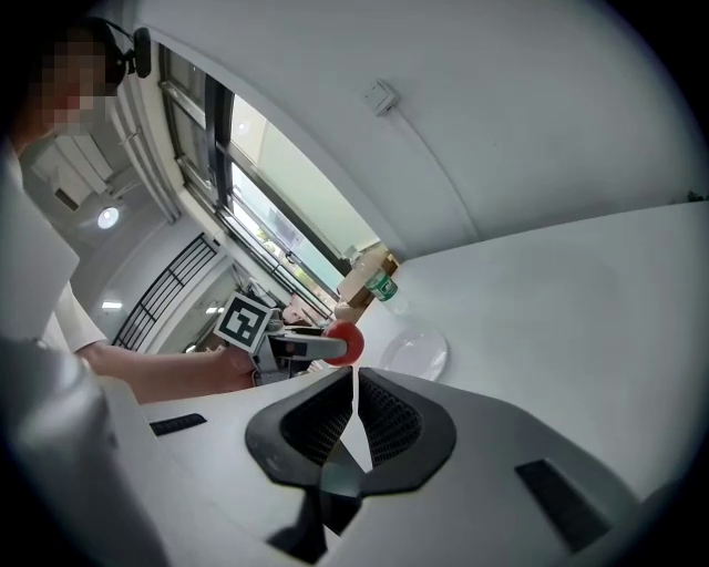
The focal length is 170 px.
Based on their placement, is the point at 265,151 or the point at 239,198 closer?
the point at 265,151

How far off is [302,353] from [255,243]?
273.6cm

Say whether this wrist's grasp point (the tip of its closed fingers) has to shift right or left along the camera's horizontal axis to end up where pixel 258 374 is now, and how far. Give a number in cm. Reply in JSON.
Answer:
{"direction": "left", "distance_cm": 13.0}

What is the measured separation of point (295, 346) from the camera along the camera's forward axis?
0.21m

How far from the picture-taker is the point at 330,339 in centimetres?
23.5

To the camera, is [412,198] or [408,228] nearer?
[412,198]

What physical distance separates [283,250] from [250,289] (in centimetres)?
175.5

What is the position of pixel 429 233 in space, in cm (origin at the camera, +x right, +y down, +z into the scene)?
(26.7, -19.3, 57.6)

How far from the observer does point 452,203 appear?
0.45m

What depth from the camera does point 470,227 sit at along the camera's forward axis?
0.47 metres

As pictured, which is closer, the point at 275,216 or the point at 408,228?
the point at 408,228

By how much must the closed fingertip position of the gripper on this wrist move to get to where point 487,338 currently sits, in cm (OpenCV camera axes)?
(22.5, 3.5, 12.4)

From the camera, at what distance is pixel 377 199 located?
58.8 cm

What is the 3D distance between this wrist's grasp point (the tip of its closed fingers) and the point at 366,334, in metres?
0.40

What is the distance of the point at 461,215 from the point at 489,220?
8.8cm

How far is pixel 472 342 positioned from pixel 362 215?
1.995ft

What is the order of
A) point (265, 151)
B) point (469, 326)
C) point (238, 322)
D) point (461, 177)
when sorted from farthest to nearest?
point (265, 151) → point (461, 177) → point (469, 326) → point (238, 322)

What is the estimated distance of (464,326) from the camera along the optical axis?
0.924 ft

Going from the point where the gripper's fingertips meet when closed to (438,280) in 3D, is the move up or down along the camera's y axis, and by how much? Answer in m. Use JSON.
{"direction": "up", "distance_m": 0.066}

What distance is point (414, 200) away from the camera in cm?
51.4

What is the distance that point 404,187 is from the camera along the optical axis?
49.8cm

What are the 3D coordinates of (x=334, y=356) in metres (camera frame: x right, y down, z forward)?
(-0.033, 0.103, 0.232)

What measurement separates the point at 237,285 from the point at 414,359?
4.52 m

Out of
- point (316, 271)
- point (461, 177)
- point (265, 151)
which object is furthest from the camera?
point (316, 271)

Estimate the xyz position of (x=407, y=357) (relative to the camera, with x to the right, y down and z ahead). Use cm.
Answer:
(10.5, 15.0, 32.8)

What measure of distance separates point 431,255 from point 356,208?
1.170 ft

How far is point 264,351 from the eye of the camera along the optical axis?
0.632 feet
